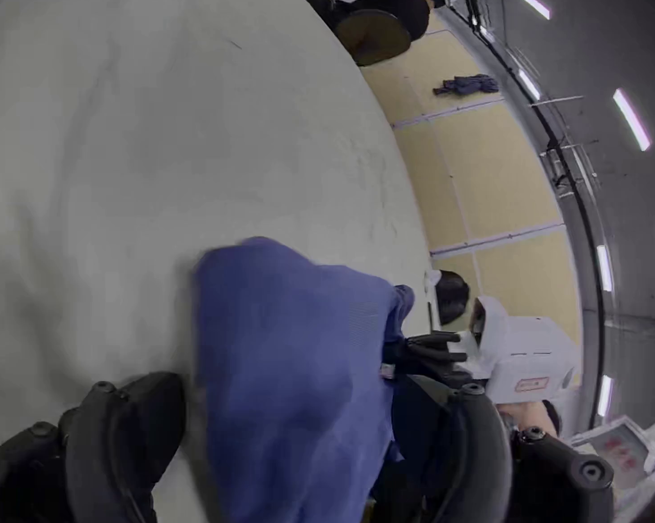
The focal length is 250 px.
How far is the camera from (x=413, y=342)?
24.5 centimetres

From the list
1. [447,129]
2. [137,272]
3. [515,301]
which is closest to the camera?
[137,272]

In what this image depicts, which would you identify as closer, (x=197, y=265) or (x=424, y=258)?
(x=197, y=265)

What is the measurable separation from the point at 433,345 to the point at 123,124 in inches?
11.92

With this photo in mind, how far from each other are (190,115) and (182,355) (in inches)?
4.68

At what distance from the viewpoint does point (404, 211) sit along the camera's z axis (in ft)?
2.271

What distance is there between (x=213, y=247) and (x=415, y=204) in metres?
1.089

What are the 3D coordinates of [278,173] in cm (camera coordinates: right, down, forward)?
(-3.4, -6.2, 17.0)

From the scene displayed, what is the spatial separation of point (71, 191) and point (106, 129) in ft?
0.105

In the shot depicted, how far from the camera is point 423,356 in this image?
0.225 m

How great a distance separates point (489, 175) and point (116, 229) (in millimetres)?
1831

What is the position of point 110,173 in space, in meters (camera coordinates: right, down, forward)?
(-0.080, -0.034, 0.068)

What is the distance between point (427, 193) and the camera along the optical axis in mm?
1566

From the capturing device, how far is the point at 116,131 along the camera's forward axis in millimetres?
70

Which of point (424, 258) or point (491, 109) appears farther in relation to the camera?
point (491, 109)

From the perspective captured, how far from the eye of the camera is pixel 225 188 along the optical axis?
123mm

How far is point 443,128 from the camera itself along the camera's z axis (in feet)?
5.092

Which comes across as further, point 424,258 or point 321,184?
point 424,258

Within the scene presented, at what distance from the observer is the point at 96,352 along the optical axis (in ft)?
0.179

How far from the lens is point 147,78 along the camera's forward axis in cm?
8.2

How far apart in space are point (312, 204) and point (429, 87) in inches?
82.81

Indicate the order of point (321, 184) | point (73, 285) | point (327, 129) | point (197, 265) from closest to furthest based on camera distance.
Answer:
point (73, 285), point (197, 265), point (321, 184), point (327, 129)

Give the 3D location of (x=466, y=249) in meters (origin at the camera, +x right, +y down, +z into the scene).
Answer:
(0.854, -0.071, 1.430)
